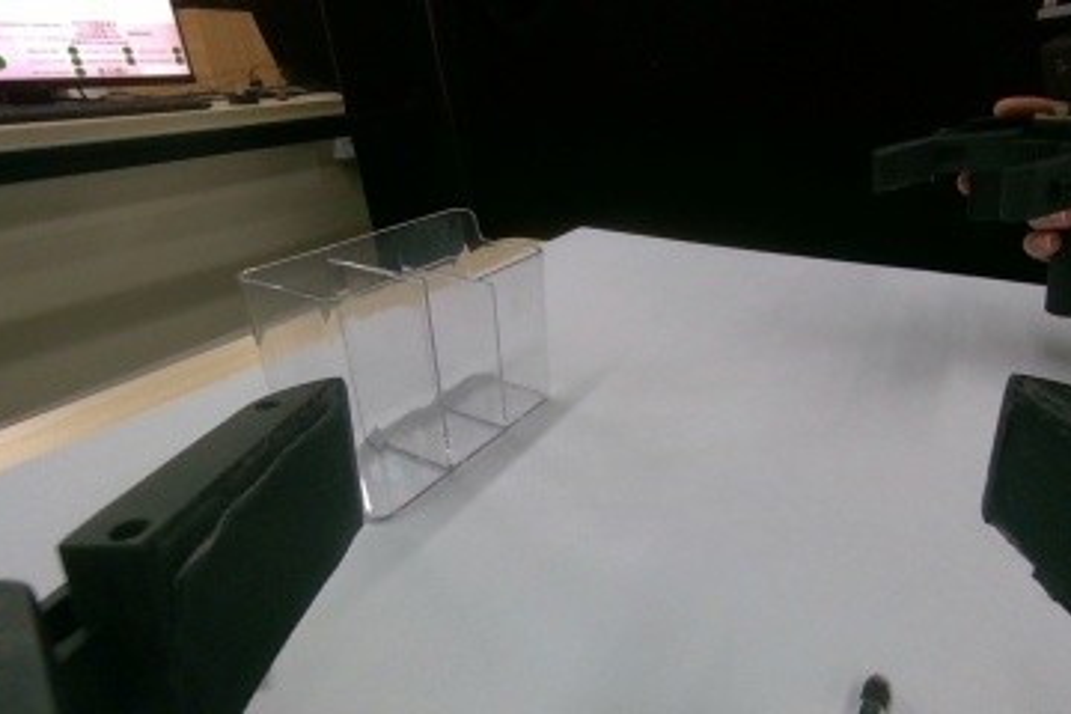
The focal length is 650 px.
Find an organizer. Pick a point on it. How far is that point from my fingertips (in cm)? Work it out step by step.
Where the fingertips would meet: at (662, 400), depth ≈ 11.4 cm
Organizer: at (403, 310), depth ≈ 25.1 cm
Forward = object depth - fingertip depth = 25.1 - 11.4 = 13.7 cm
Right of the fingertips ≈ -8.9 cm
Down from the fingertips ≈ -2.6 cm
Total distance = sqrt(forward^2 + right^2 + down^2) = sqrt(13.7^2 + (-8.9)^2 + (-2.6)^2) = 16.5 cm
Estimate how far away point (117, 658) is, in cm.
5.5
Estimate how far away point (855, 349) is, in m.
0.41
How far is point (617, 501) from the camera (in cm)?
28.2
